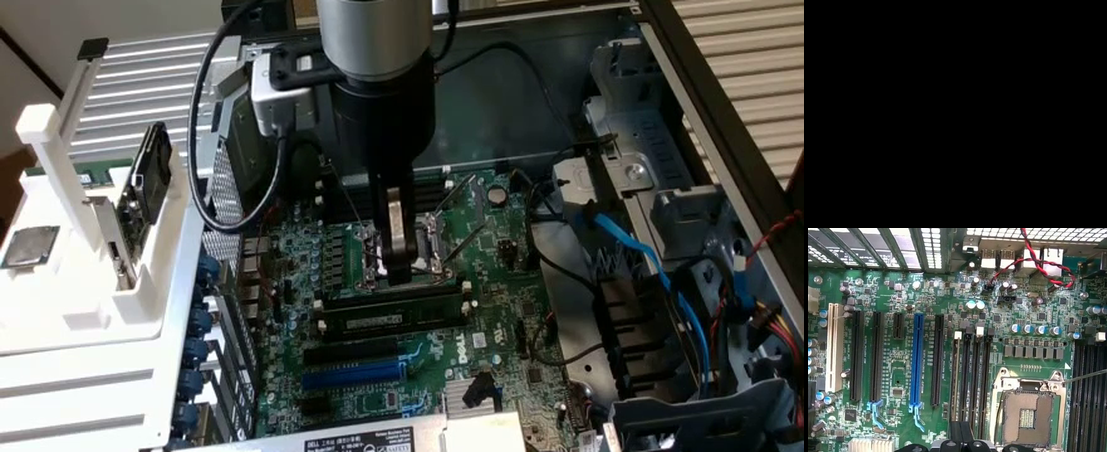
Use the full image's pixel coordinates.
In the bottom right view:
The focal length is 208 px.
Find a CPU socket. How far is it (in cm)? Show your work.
Location: (1028, 417)
Edges: (991, 410), (1064, 414)
Size in pixels = √((1064 - 991)² + (414 - 410)²) = 73 px
True size ≈ 7.8 cm
Depth = focal length · true size / size in pixels = 208 · 7.8 / 73 = 22.2 cm
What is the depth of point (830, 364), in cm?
20.0
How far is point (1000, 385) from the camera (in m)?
0.21
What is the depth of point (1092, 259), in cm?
19.5
